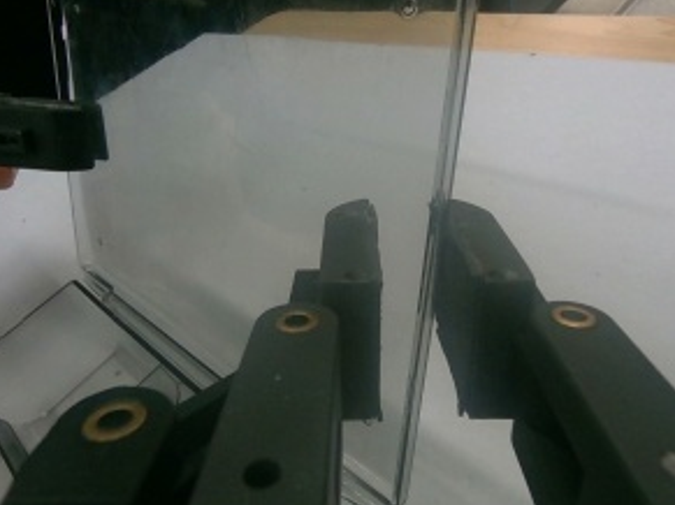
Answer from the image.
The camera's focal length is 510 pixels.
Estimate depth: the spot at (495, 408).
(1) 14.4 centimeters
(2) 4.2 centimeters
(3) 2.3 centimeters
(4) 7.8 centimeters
4

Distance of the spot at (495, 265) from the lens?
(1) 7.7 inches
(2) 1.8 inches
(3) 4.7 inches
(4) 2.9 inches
4

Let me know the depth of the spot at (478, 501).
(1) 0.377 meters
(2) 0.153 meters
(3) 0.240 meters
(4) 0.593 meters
2

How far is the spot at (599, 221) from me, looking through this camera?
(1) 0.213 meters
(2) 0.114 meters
1

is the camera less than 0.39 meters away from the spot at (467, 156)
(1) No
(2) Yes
2

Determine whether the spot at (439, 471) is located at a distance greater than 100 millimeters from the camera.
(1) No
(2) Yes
2

